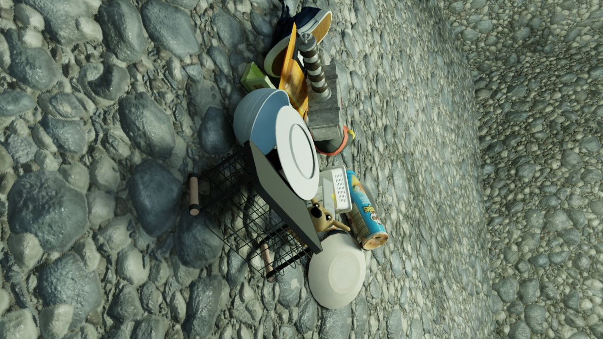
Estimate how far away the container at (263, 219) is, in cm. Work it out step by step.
Edge pixels: (210, 167), (295, 265)
True span ≈ 24.1 cm
Span in the image = √((295 − 210)² + (265 − 167)²) = 130 px
Focal length ≈ 430 px
Depth = focal length × true span / span in the image = 430 × 24.1 / 130 = 79.7 cm
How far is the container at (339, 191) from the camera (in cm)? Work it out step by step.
Edge pixels: (332, 166), (339, 213)
True span ≈ 12.6 cm
Span in the image = √((339 − 332)² + (213 − 166)²) = 48 px
Depth = focal length × true span / span in the image = 430 × 12.6 / 48 = 112.9 cm
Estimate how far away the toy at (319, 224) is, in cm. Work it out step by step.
Edge pixels: (312, 198), (349, 231)
True span ≈ 11.4 cm
Span in the image = √((349 − 312)² + (231 − 198)²) = 50 px
Depth = focal length × true span / span in the image = 430 × 11.4 / 50 = 98.0 cm
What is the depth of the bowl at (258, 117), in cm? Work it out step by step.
Edge pixels: (282, 90), (260, 150)
True span ≈ 13.6 cm
Span in the image = √((282 − 260)² + (150 − 90)²) = 64 px
Depth = focal length × true span / span in the image = 430 × 13.6 / 64 = 91.4 cm
